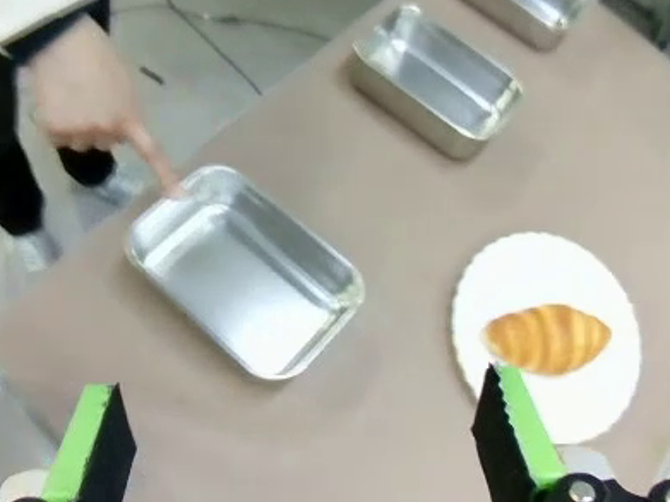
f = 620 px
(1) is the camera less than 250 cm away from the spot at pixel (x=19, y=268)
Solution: yep
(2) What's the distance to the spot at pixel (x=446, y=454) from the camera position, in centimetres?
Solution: 53.7
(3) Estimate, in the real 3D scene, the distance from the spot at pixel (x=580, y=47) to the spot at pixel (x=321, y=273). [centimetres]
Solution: 57.5
